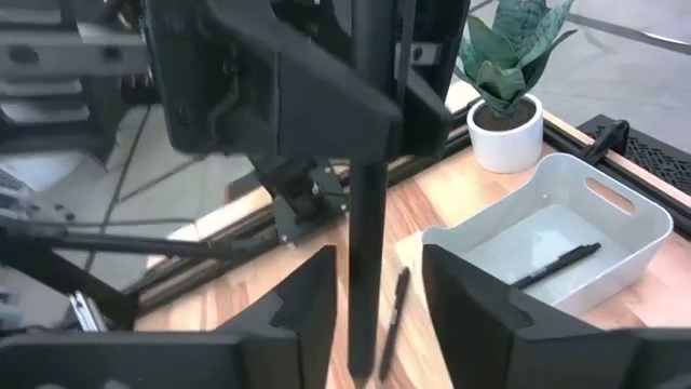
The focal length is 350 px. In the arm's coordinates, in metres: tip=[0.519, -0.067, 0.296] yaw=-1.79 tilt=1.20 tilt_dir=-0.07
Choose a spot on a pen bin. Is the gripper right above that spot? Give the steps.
Pen bin: at (572, 210)
Where the gripper would land: (380, 256)
Gap right in the image ≈ 0.168 m
Gap up in the image ≈ 0.228 m
Image right, in the arm's axes = (cos(yaw), sin(yaw)) = (cos(-1.79), sin(-1.79)) = (-0.217, -0.976)
Image up, in the arm's axes = (-sin(yaw), cos(yaw)) = (0.976, -0.217)
Move = gap right * image right + gap up * image up = 0.168 * (-0.217, -0.976) + 0.228 * (0.976, -0.217) = (0.186, -0.213) m
New position = tip + move = (0.519, -0.067) + (0.186, -0.213) = (0.705, -0.280) m
Distance to move = sqrt(0.186^2 + (-0.213)^2) = 0.283 m
Lined up (within 0.02 m)? 0.283 >= 0.02, so no
